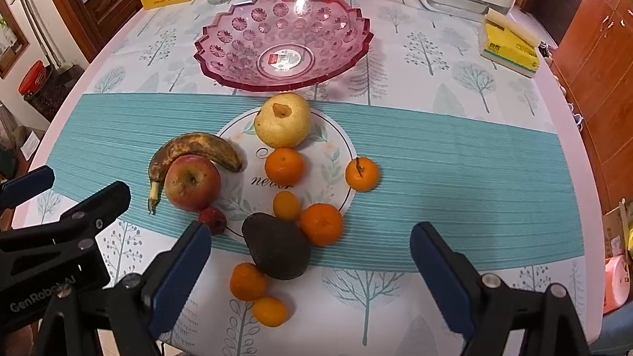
Would a 0.03 metres slot accommodate the yellow fruit near (283, 120) widthwise? Answer: No.
Between the pink bowl near (281, 40) and the yellow fruit near (283, 120), which is further from where the shot was taken? Answer: The pink bowl.
Using depth, how far is the yellow fruit near (283, 120) from the pink bowl near (281, 40)? Answer: 0.232 metres.
